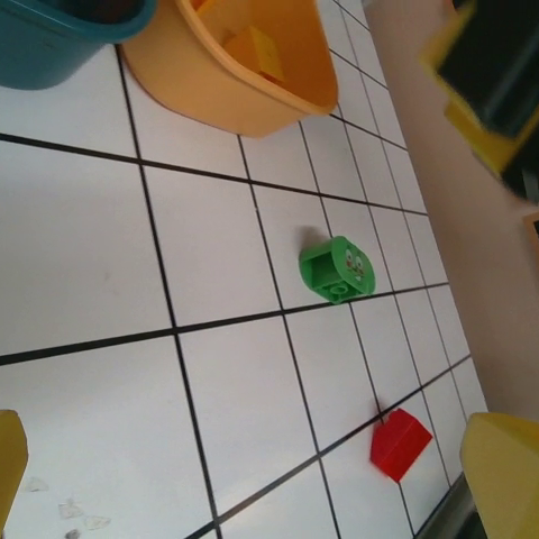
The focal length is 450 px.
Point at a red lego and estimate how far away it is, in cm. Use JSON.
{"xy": [400, 440], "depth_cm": 34.2}
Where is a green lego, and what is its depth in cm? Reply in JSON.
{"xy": [335, 270], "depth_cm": 33.5}
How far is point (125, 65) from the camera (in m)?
0.270
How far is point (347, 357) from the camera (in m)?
0.362
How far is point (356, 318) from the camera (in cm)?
39.1
